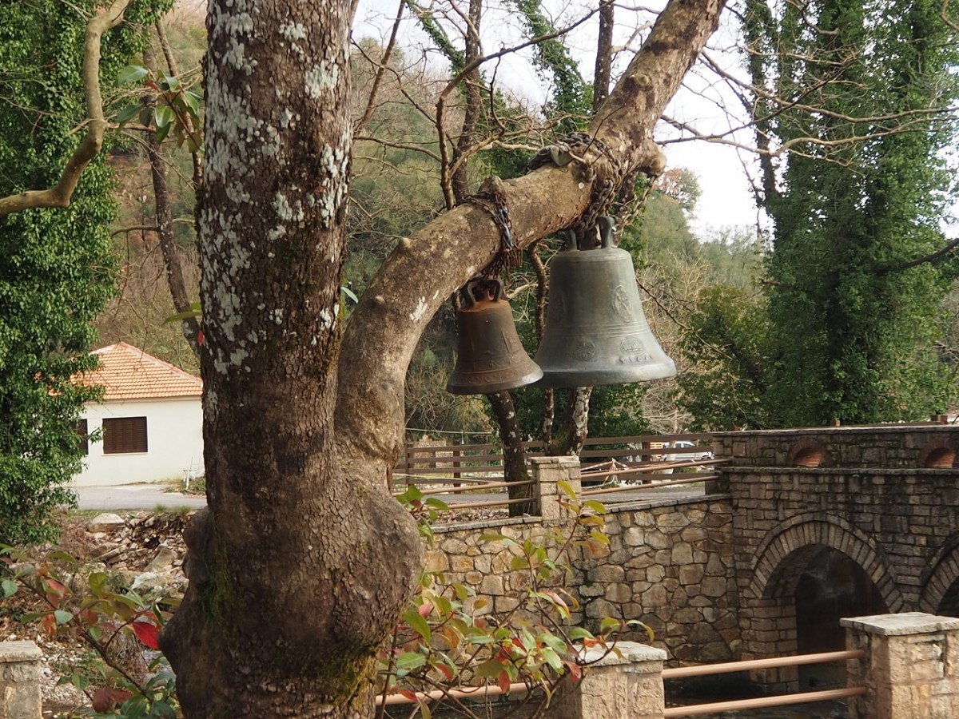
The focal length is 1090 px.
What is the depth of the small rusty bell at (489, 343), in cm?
325.6
